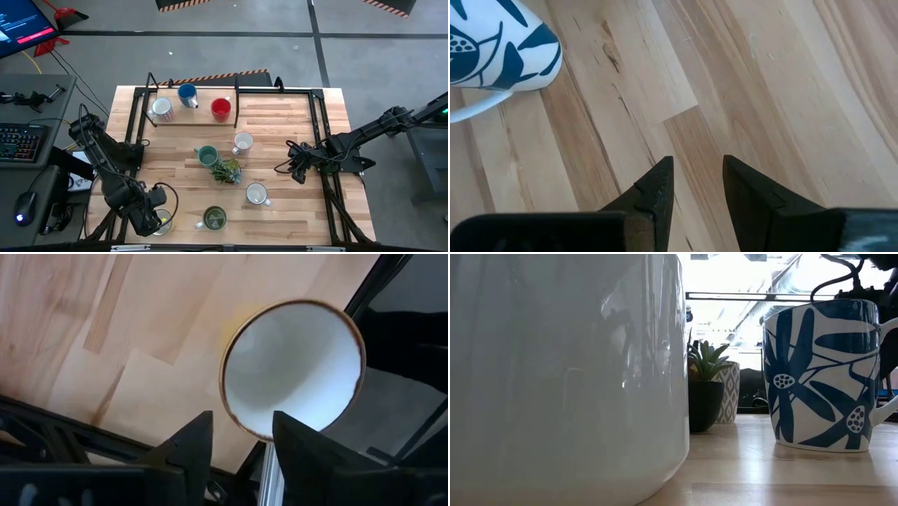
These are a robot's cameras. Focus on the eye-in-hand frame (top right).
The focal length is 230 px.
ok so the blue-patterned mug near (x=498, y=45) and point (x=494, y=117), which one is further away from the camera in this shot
Point (x=494, y=117)

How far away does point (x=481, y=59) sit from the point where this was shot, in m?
0.14 meters

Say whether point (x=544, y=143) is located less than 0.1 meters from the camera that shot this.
No

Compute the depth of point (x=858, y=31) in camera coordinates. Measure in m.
0.15 meters

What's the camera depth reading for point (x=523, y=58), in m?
0.17 meters

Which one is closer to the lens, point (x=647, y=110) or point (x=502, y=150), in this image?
Point (x=647, y=110)

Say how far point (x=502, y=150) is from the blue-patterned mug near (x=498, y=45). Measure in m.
0.12 meters

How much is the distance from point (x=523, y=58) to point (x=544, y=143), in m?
0.08 meters

